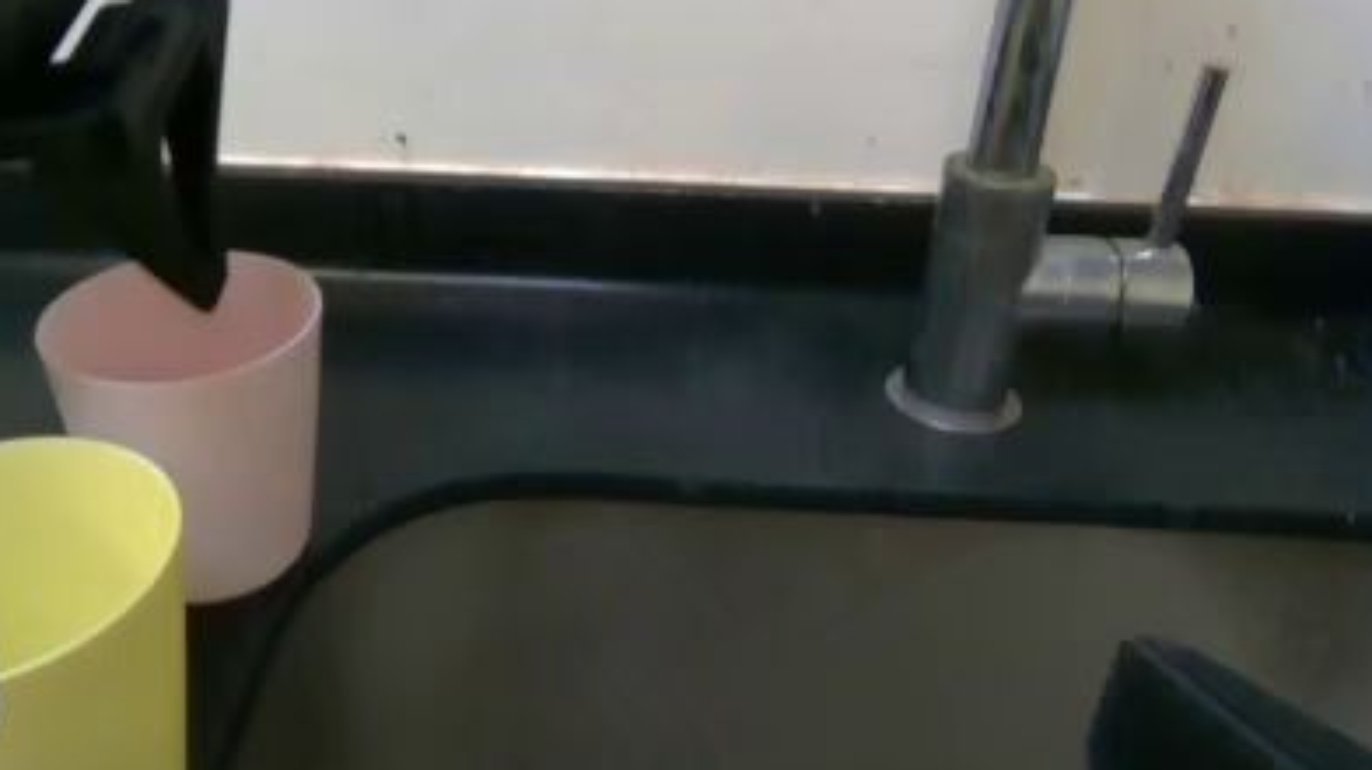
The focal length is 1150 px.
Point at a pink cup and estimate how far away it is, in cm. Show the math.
Location: (239, 390)
Edge pixels: (68, 427), (316, 427)
Size in pixels = 316 - 68 = 248 px
True size ≈ 6.7 cm
Distance from the camera = focal length · true size / size in pixels = 1150 · 6.7 / 248 = 31.1 cm
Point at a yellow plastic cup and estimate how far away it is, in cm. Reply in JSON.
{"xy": [36, 519], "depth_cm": 26.7}
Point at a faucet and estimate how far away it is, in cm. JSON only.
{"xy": [1009, 274], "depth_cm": 39.4}
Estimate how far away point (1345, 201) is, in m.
0.49
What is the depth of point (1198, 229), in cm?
48.3
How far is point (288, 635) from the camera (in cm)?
32.9
